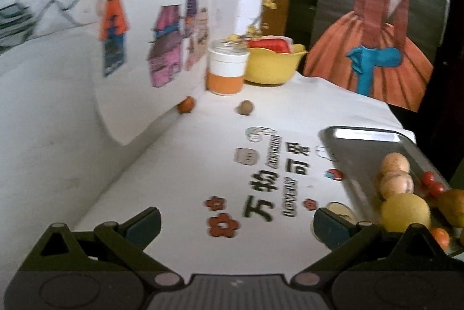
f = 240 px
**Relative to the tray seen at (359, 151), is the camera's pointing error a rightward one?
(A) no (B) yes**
A

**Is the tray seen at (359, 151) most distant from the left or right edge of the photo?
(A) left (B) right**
A

